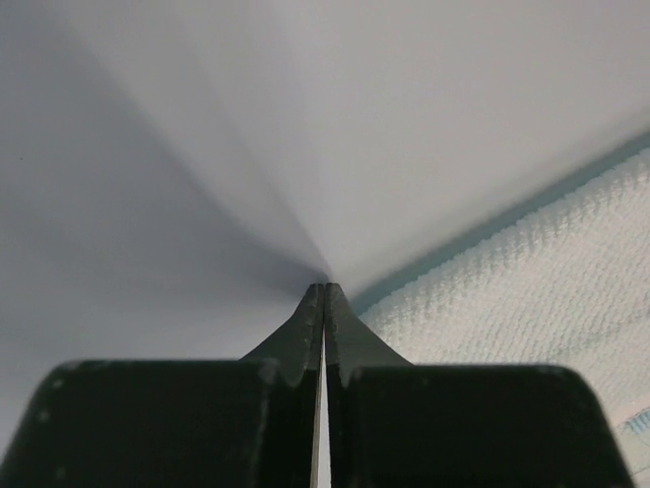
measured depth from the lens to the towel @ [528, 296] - 169 mm
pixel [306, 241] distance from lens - 137 mm
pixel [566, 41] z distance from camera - 125 mm
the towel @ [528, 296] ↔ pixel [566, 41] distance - 97 mm
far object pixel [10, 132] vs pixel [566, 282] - pixel [566, 282]
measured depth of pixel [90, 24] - 99 mm
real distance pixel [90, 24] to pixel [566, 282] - 191 mm
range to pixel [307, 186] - 129 mm
